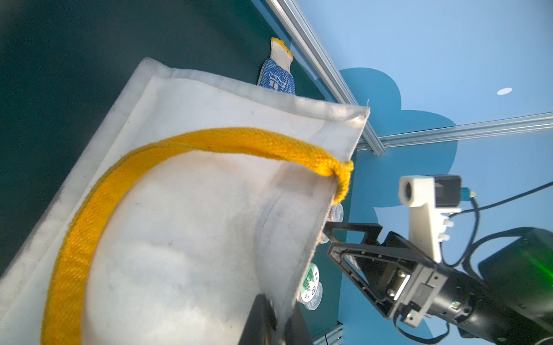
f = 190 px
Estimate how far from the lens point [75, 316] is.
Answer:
Roughly 13.1 cm
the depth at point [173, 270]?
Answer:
Roughly 13.2 cm
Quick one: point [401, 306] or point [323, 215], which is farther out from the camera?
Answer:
Point [401, 306]
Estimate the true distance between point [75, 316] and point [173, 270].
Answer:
Roughly 7.4 cm
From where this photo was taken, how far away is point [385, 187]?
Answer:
Roughly 83.4 cm
